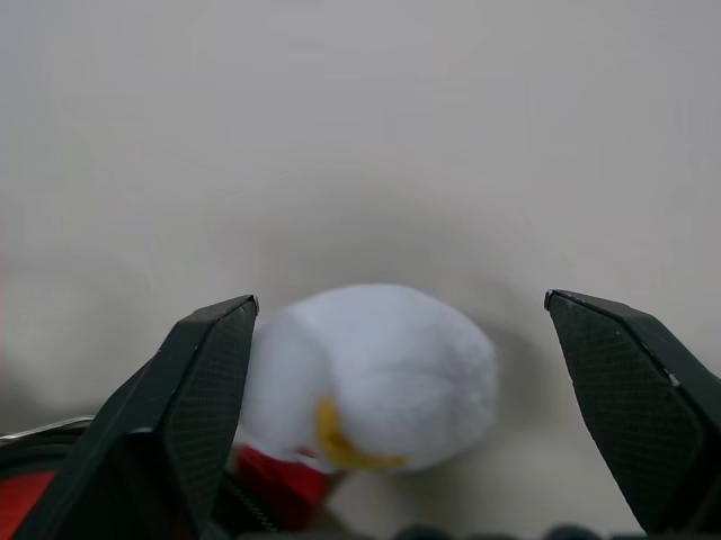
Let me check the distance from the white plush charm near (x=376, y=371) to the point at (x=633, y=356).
As the crow flies, the white plush charm near (x=376, y=371) to the point at (x=633, y=356) is 5.0 cm.
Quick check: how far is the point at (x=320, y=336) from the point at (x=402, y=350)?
The actual distance between the point at (x=320, y=336) and the point at (x=402, y=350) is close to 1.9 cm.
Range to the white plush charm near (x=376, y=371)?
The depth of the white plush charm near (x=376, y=371) is 9.9 cm.
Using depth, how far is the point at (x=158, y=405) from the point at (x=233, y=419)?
The point at (x=158, y=405) and the point at (x=233, y=419) are 2.7 cm apart.
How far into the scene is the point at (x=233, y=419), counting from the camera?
The depth at the point at (x=233, y=419) is 8.6 cm.
